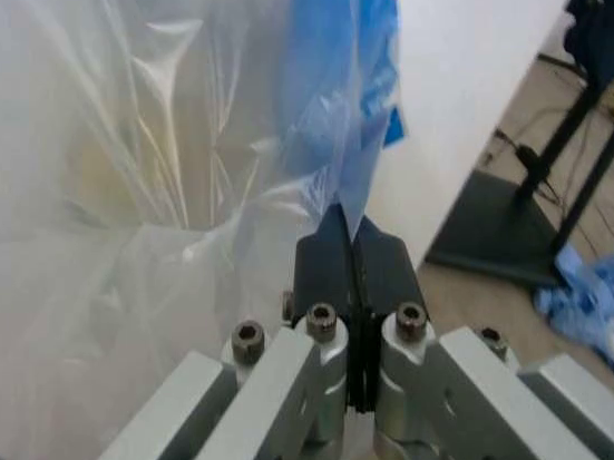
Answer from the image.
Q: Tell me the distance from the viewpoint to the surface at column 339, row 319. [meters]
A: Roughly 0.091 meters
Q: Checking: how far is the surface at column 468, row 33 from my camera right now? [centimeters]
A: Roughly 50.1 centimeters
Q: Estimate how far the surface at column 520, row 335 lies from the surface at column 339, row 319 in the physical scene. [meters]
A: Roughly 1.229 meters
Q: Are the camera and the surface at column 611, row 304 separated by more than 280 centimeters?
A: Nope
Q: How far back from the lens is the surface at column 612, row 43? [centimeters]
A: Roughly 84.7 centimeters
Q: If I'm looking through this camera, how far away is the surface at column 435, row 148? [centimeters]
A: Roughly 61.7 centimeters
